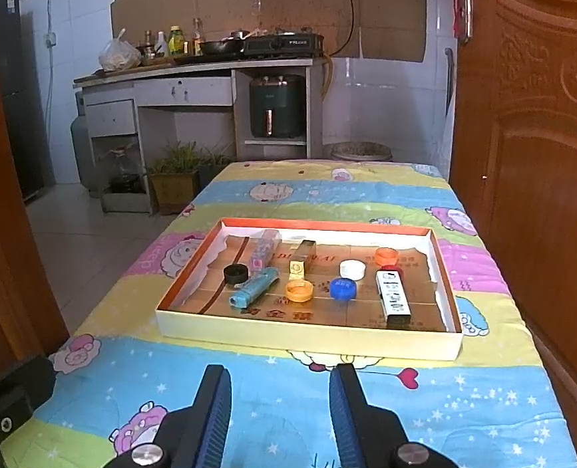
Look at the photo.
Query: Need to know how much deeper pixel (391, 0) is than pixel (127, 433). Use feet. Just the number.
Result: 5.0
Query: Say which is nearer to the lens: pixel (58, 71) or pixel (247, 164).
Result: pixel (247, 164)
Query: Any idea how far pixel (433, 463) is from pixel (239, 124)? Use feet. Just the number.
Result: 6.1
Query: Q: distance between pixel (80, 205) and pixel (58, 71)? Use feet. Just the number.
Result: 3.3
Query: What distance separates pixel (80, 205) from the camera? Use feet. Just the number.
Result: 7.5
Query: Which has the lower depth value, pixel (433, 463) or pixel (239, 124)?
Result: pixel (433, 463)
Query: If I drew a straight line from pixel (127, 433) to pixel (247, 164), how long would it be? Use feet. Just the number.
Result: 2.5
